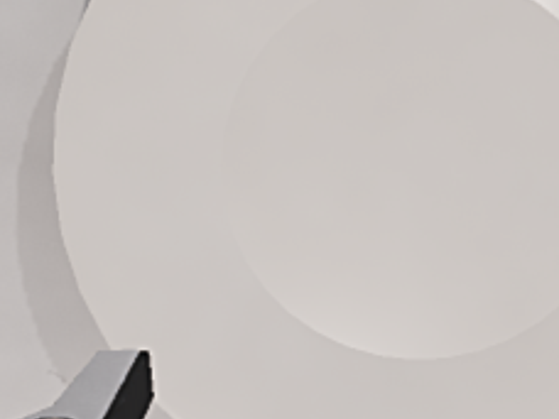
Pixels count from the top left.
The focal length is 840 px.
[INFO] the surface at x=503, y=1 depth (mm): 253
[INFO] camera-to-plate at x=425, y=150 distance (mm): 270
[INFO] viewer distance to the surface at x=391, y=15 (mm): 258
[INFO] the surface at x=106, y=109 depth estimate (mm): 266
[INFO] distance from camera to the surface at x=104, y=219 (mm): 276
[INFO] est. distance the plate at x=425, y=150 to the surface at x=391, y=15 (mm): 45
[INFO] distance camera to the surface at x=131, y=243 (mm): 280
